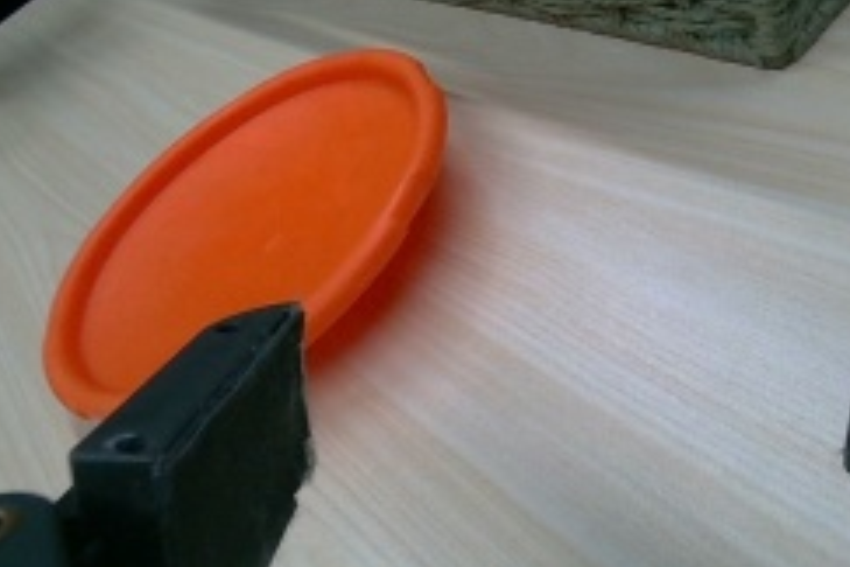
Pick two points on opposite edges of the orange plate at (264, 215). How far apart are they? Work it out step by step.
Physical size ≈ 14.5 cm
Edges: (73, 412), (422, 64)
Size in the image = √((422 − 73)² + (412 − 64)²) = 493 px
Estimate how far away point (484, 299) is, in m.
0.20
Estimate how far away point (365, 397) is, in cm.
20.0
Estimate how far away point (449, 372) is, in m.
0.20
